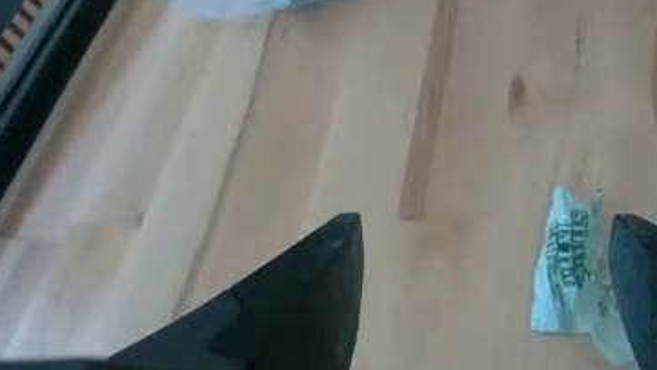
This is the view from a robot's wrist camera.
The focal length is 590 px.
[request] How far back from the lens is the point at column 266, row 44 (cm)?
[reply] 34.3 centimeters
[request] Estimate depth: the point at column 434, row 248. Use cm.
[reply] 24.5 centimeters
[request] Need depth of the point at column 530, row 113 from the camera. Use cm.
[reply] 25.6 centimeters
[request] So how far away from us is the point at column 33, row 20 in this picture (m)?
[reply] 2.113 meters
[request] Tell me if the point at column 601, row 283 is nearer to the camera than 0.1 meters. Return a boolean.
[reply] false
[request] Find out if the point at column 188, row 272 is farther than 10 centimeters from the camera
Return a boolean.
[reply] true
